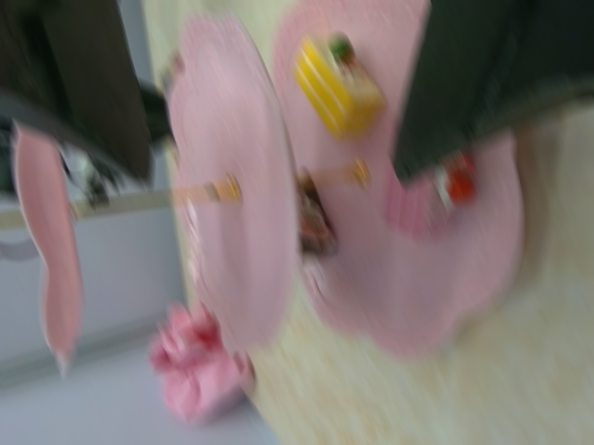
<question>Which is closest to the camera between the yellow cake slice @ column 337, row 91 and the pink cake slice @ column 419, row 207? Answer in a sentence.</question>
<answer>In this photo, of the yellow cake slice @ column 337, row 91 and the pink cake slice @ column 419, row 207, the one closer to the camera is the pink cake slice.</answer>
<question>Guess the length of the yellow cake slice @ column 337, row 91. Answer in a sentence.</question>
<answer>Taking its longest dimension, the yellow cake slice @ column 337, row 91 measures about 73 millimetres.</answer>
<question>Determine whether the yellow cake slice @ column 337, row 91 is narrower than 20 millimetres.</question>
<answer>No.</answer>
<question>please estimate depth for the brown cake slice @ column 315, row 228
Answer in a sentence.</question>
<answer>The brown cake slice @ column 315, row 228 is at a depth of 344 millimetres.</answer>
